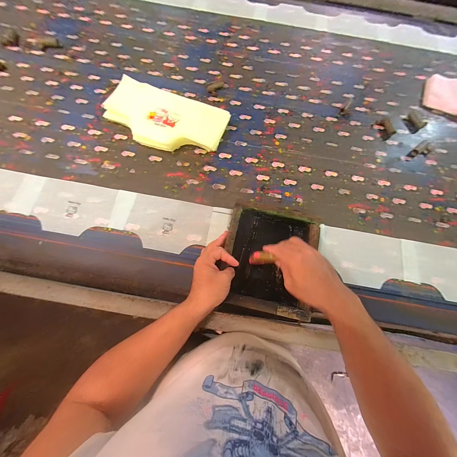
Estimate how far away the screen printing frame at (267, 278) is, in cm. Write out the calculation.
Opposite edges: (271, 210), (271, 314)
Actual span ≈ 24.1 cm
Span in pixels = 314 - 210 = 104 px
Focal length ≈ 210 px
Distance = focal length × actual span / span in pixels = 210 × 24.1 / 104 = 48.7 cm
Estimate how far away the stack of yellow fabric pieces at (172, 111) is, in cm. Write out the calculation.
Opposite edges: (105, 100), (220, 141)
Actual span ≈ 35.1 cm
Span in pixels = √((220 - 105)² + (141 - 100)²) = 122 px
Distance = focal length × actual span / span in pixels = 210 × 35.1 / 122 = 60.4 cm
